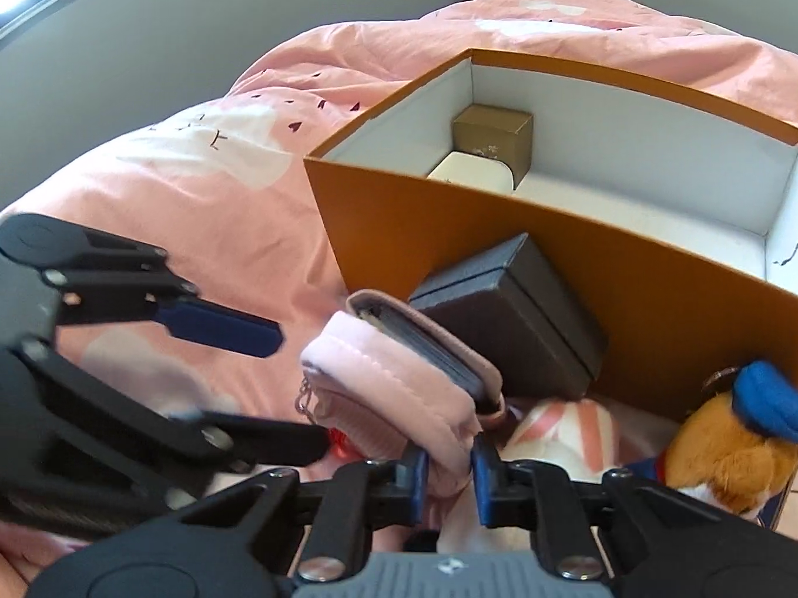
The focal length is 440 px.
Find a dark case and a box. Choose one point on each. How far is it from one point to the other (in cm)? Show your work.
Dark case: pixel (513, 318), depth ≈ 17.5 cm
Box: pixel (666, 306), depth ≈ 18.1 cm
Offset across the image ≈ 7.1 cm
Depth offset = 18.1 - 17.5 = 0.6 cm
Total distance = sqrt(offset across the image^2 + depth offset^2) = sqrt(7.1^2 + 0.6^2) = 7.1 cm
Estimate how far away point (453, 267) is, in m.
0.217
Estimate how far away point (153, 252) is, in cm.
14.2
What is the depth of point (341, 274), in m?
0.289
